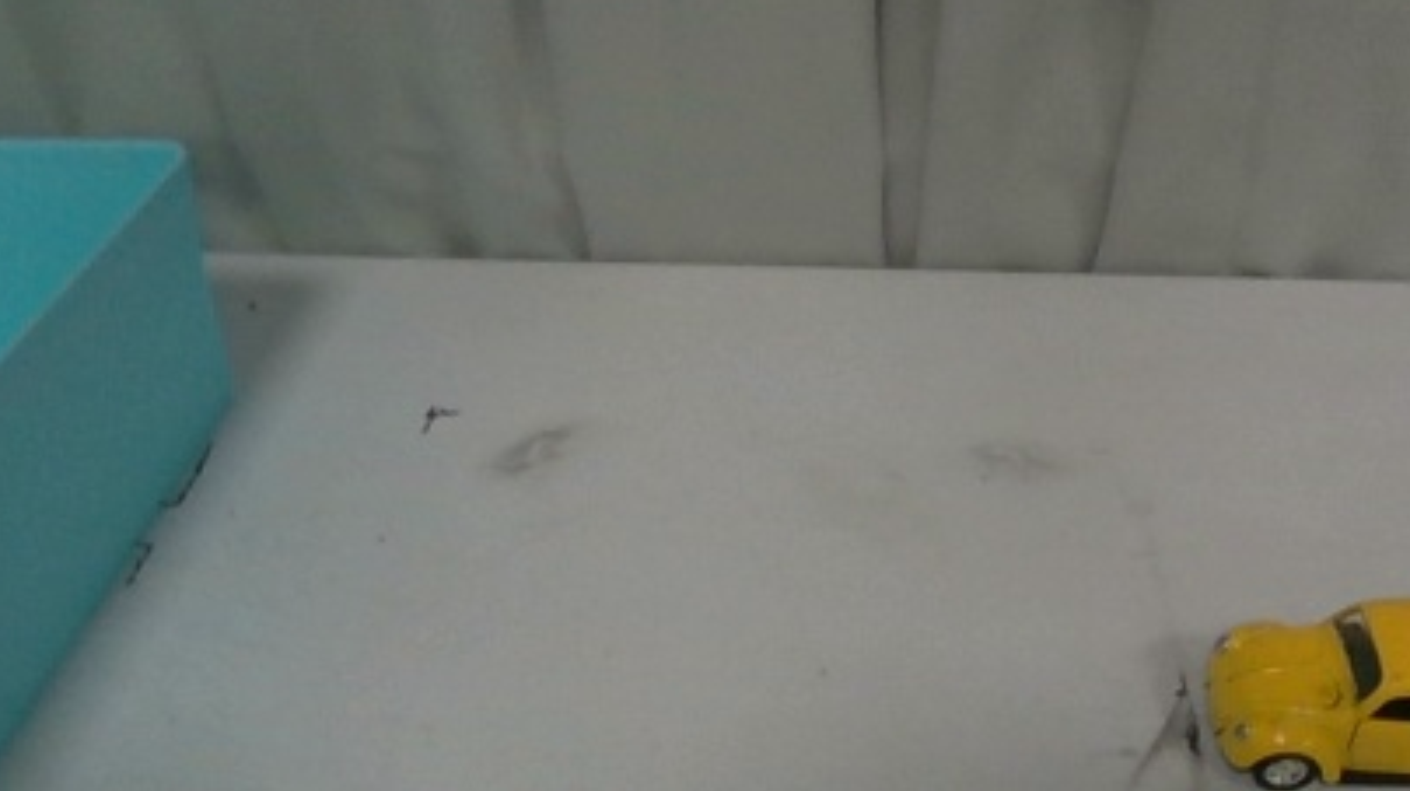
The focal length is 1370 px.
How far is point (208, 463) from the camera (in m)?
0.495
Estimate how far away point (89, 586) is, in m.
0.447
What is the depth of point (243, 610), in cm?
43.7
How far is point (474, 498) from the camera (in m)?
0.510
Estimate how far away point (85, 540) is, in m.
0.469
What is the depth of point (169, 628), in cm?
42.9
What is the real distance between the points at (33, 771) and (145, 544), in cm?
8.6
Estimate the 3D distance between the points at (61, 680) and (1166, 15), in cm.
42.4
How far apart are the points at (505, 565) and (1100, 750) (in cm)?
20.6
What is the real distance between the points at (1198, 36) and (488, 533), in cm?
30.8
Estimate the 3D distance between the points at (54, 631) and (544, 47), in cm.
26.1
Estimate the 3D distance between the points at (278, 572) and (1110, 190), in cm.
34.3
